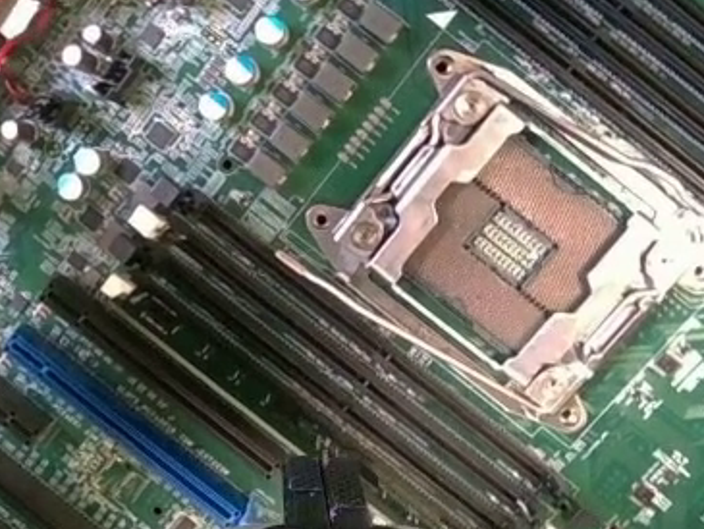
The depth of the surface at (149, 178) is 225 mm.
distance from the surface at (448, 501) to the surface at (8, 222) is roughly 160 mm
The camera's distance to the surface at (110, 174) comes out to 225 mm.
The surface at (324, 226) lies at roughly 227 mm from the camera.
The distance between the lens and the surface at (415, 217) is 217 mm.
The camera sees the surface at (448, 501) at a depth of 235 mm.
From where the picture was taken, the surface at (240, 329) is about 227 mm away.
